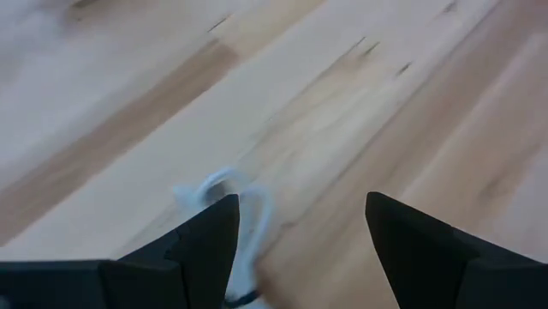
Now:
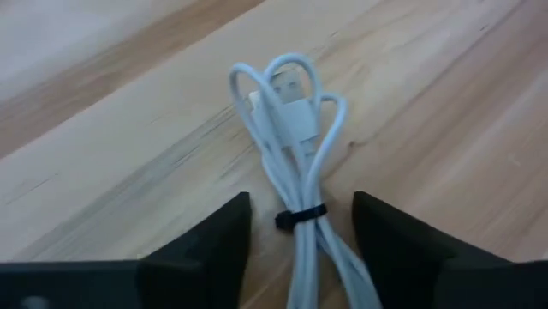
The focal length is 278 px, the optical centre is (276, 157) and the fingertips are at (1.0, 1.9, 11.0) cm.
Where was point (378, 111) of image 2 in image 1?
[305, 192]
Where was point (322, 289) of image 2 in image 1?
out of view
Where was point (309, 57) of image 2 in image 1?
[246, 146]
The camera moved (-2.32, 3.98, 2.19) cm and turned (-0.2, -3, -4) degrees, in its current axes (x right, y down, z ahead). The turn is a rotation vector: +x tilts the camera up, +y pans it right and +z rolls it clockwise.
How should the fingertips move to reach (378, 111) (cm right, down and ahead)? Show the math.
Same point in image 1: (305, 192)
Lens distortion: small
Without the rotation = (305, 192) rotated by (0.2, 3, 4) degrees = (317, 194)
Disparity in y = 194 - 111 = 83 px
Pixels from centre = 194 - 157 = 37 px
Depth = (focal length * move down - pixels from centre * move ahead) / disparity = (278 * 3.98 - 37 * 2.19) / 83 = (1106.44 - 81.03) / 83 = 1025.41 / 83 = 12.4 cm
Right of the camera = (x - centre x) * depth / focal length = (378 - 276) * 12.4 / 278 = 4.5 cm
Down from the camera = (y - centre y) * depth / focal length = (111 - 157) * 12.4 / 278 = -2.1 cm
From the fingertips = (right, down, depth) - fingertips = (4.5, -2.1, 12.4) - (1.0, 1.9, 11.0) = (3.5, -4.0, 1.4) cm
If I closed now, would that point be between the fingertips? no
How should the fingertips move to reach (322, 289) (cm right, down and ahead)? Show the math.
Same point in image 1: out of view, so can't triangulate
Estimated depth: about 9.2 cm
Right of the camera = (x - centre x) * depth / focal length = (322 - 276) * 9.2 / 278 = 1.5 cm
Down from the camera = (y - centre y) * depth / focal length = (289 - 157) * 9.2 / 278 = 4.4 cm
From the fingertips = (right, down, depth) - fingertips = (1.5, 4.4, 9.2) - (1.0, 1.9, 11.0) = (0.5, 2.5, -1.8) cm
If I closed now, would that point be between the fingertips? maybe
